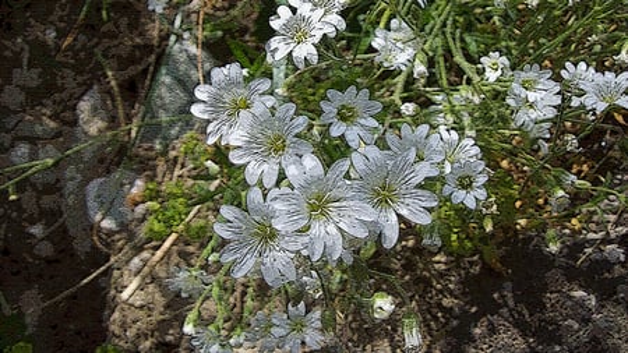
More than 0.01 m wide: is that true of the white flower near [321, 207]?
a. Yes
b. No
a.
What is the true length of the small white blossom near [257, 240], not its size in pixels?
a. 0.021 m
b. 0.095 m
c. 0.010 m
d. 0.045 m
a.
